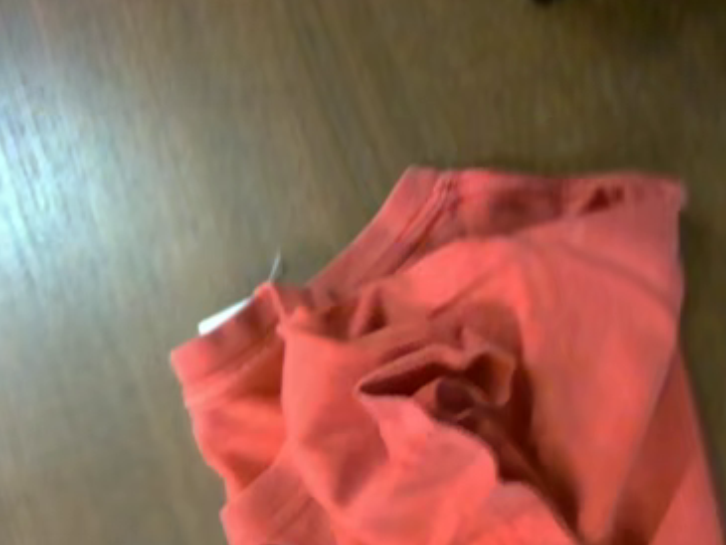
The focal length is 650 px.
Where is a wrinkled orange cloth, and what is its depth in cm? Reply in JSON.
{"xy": [440, 406], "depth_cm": 20.1}
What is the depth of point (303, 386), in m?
0.212
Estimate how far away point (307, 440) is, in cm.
21.0
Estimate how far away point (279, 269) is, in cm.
25.9
